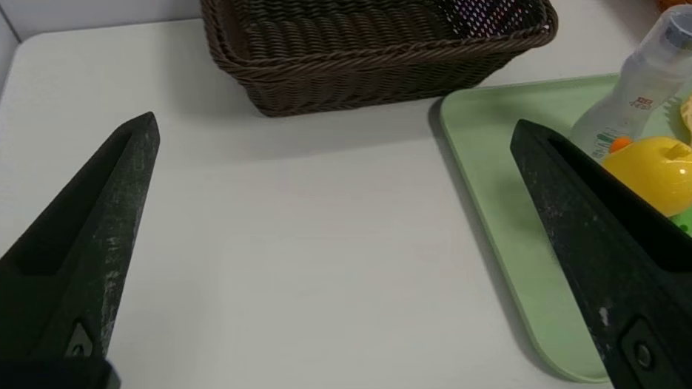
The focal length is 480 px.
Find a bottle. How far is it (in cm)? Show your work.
Pixel: (687, 35)
Endpoints: (625, 60), (668, 99)
Span in pixels = √((668 − 625)² + (99 − 60)²) = 58 px
Physical span ≈ 4.1 cm
Distance from the camera = focal length × physical span ÷ span in pixels = 480 × 4.1 ÷ 58 = 33.9 cm
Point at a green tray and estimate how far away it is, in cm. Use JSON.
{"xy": [483, 111], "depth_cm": 46.9}
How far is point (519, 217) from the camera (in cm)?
39.7
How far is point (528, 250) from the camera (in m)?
0.378
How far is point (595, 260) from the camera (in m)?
0.088
